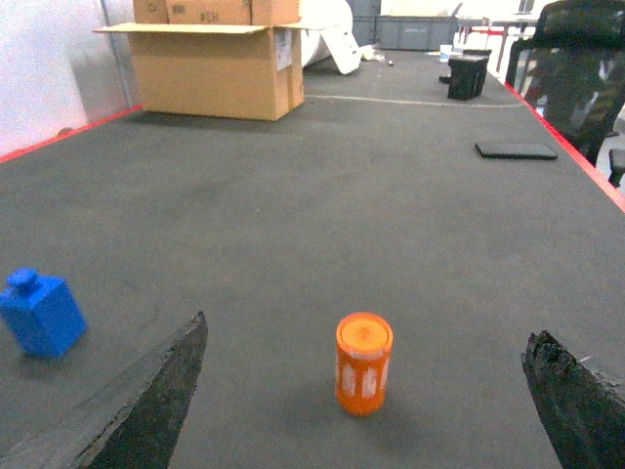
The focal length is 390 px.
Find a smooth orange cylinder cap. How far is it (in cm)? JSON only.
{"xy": [363, 363], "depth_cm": 30.5}
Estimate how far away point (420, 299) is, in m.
0.48
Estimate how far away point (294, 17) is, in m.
1.18
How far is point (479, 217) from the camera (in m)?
0.66
